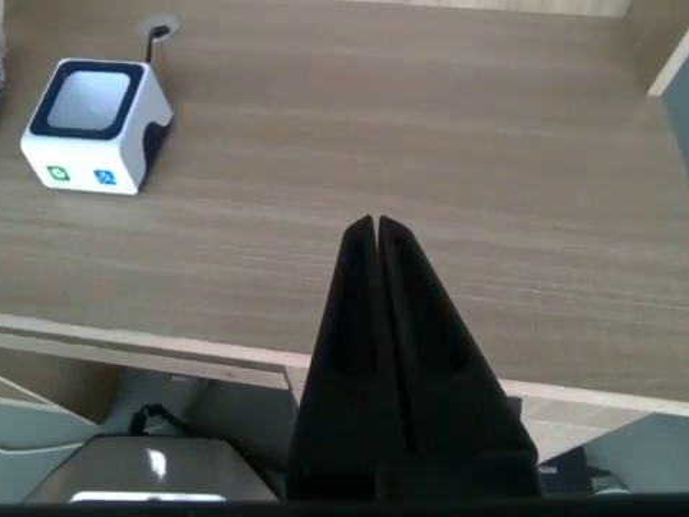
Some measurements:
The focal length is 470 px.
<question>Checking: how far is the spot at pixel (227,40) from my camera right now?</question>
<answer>57.4 centimetres</answer>
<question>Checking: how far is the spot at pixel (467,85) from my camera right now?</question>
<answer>54.1 centimetres</answer>
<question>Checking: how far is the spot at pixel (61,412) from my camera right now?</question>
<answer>97.4 centimetres</answer>
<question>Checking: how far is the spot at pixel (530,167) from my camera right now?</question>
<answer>47.6 centimetres</answer>
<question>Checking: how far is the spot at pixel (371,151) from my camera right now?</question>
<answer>48.1 centimetres</answer>
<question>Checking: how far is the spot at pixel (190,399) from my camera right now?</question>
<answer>100.1 centimetres</answer>
